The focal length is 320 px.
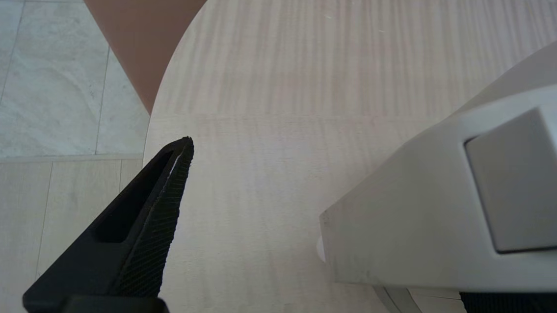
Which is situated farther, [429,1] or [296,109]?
[429,1]

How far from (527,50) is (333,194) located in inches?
9.81

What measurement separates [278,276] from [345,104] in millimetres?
139

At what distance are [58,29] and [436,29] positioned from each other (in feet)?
4.24

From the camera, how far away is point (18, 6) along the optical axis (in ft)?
3.78

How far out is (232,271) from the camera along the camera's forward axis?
0.675ft

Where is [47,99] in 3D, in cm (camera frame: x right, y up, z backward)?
(-75.1, 18.6, -104.1)

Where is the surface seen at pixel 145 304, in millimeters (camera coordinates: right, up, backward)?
(-28, -32, -67)

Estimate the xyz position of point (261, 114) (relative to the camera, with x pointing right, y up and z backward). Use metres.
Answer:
(-0.013, 0.032, -0.244)

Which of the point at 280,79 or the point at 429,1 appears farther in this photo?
the point at 429,1

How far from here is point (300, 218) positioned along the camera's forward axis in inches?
8.74

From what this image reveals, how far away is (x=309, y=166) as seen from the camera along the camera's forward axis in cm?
23.4

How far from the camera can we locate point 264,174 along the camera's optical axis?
0.748 feet

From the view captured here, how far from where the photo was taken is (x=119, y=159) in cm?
100.1

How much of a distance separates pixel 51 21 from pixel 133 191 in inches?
54.56

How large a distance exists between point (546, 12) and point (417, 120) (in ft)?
0.70

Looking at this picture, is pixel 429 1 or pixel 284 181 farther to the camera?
pixel 429 1

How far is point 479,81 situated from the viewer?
282 millimetres

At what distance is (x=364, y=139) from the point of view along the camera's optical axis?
0.808ft

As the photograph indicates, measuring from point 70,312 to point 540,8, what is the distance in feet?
1.48

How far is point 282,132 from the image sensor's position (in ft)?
0.79

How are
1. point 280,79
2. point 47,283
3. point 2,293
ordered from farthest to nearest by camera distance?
point 2,293, point 280,79, point 47,283

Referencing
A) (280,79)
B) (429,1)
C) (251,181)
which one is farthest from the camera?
(429,1)
